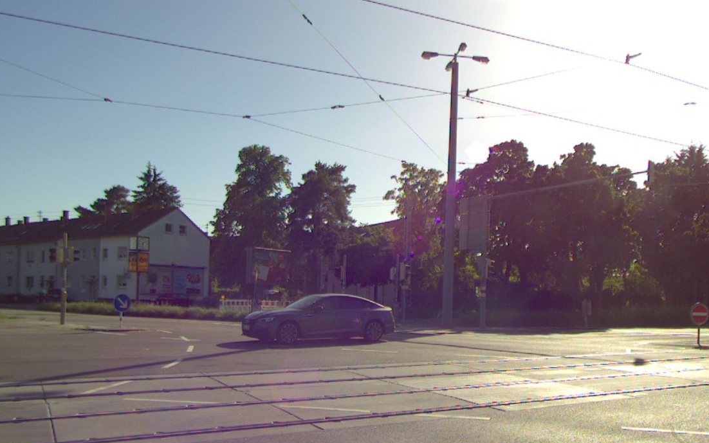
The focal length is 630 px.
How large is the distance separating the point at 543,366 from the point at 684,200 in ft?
195

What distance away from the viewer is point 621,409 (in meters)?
7.55

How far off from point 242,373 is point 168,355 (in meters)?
3.04

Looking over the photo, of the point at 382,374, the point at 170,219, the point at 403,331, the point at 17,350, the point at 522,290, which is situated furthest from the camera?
the point at 170,219

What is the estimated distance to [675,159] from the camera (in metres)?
67.4

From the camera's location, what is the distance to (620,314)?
1513 inches

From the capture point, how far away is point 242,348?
573 inches

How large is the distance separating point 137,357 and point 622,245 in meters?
37.6

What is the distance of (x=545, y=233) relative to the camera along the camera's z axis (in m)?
41.2

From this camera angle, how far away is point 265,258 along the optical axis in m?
53.2

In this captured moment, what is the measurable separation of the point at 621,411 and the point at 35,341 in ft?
44.4

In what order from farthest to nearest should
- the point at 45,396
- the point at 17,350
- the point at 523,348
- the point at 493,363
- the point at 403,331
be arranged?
the point at 403,331
the point at 523,348
the point at 17,350
the point at 493,363
the point at 45,396

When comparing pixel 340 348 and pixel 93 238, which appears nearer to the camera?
pixel 340 348

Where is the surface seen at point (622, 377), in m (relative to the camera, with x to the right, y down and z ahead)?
(4.56, 2.53, 10.41)

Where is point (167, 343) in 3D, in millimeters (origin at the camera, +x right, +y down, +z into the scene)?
(-4630, 2904, 15707)

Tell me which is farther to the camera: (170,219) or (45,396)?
(170,219)

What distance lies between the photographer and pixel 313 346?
15153 mm

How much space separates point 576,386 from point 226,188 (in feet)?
242

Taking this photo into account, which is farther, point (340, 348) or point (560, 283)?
point (560, 283)

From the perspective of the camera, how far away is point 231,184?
262ft

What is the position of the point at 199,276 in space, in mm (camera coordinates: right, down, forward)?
(-16341, 5614, 67638)

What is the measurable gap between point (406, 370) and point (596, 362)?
424 cm

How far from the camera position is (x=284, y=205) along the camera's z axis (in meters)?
71.9
